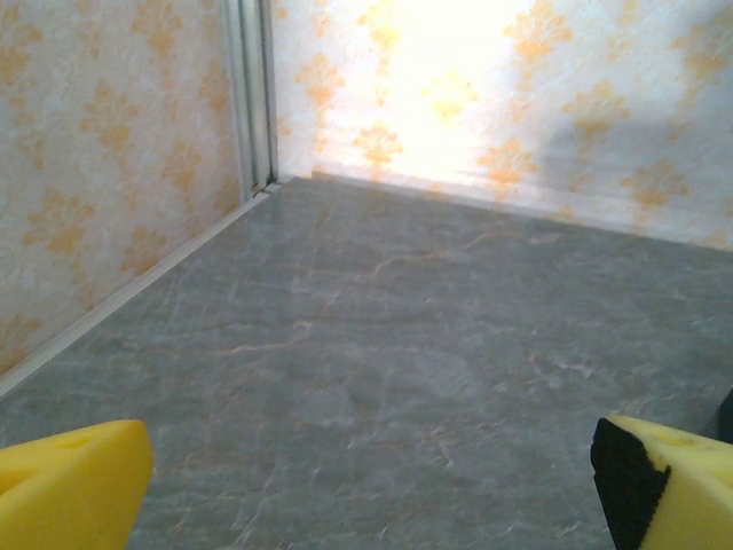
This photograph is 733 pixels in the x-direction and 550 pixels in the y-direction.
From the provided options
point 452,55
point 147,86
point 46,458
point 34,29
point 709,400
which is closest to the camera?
point 46,458

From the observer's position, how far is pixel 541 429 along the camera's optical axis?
0.233 metres

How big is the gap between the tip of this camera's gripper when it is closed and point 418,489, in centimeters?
12.7

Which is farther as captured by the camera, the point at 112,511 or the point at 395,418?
the point at 395,418

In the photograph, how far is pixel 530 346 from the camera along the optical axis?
0.287 meters

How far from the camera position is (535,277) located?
35.6cm

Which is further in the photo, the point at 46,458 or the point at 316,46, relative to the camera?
the point at 316,46

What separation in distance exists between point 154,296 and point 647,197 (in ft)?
1.512

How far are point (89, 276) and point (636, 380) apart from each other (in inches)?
15.83

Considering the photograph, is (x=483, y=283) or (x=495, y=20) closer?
(x=483, y=283)

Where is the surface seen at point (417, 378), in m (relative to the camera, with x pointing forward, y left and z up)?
(0.260, -0.033, -0.059)

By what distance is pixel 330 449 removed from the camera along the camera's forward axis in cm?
21.8

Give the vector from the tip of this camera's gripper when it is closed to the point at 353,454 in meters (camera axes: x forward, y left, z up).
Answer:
(0.123, 0.005, -0.051)

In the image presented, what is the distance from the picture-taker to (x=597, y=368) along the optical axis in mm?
273

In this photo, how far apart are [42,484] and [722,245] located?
55.0cm

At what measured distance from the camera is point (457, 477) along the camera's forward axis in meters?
0.208

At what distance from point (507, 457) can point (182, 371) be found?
0.181m

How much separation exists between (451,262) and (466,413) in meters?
0.156

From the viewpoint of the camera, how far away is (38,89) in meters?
0.295

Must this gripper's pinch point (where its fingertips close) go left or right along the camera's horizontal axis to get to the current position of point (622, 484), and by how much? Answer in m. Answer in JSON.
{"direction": "right", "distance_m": 0.047}

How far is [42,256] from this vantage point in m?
0.321

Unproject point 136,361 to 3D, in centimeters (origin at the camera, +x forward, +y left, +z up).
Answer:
(26.1, 13.1, -5.0)

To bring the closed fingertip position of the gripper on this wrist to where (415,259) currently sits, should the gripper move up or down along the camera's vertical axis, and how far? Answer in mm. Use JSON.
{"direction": "up", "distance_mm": 48}

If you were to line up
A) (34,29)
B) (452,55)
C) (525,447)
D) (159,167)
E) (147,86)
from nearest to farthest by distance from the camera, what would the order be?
(525,447)
(34,29)
(147,86)
(159,167)
(452,55)

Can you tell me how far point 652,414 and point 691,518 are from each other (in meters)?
0.214

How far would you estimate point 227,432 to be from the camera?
22.3 cm

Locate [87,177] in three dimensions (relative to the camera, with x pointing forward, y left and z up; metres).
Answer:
(0.344, 0.210, 0.076)
